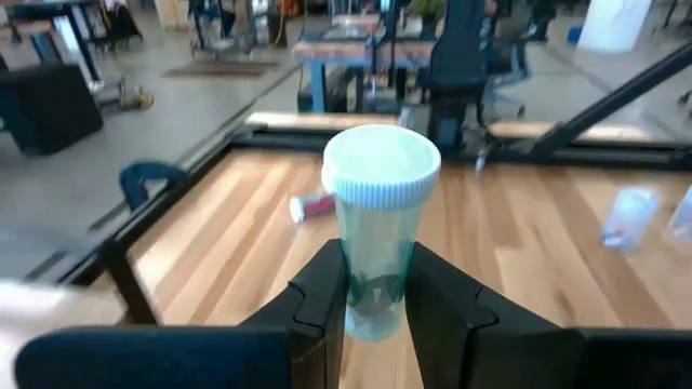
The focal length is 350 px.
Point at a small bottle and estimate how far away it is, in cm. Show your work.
Pixel: (635, 206)
Endpoints: (614, 249), (643, 188)
Size in pixels = sqrt((643 - 614)^2 + (249 - 188)^2) = 68 px
Real size ≈ 6.9 cm
Distance = focal length * real size / size in pixels = 350 * 6.9 / 68 = 35.5 cm
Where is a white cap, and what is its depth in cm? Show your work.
Pixel: (383, 160)
Endpoints: (324, 155), (437, 178)
Size in pixels = sqrt((437 - 324)^2 + (178 - 155)^2) = 115 px
Real size ≈ 2.4 cm
Distance = focal length * real size / size in pixels = 350 * 2.4 / 115 = 7.3 cm
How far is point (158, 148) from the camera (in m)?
2.615
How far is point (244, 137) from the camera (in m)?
0.618
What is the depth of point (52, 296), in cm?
15.2
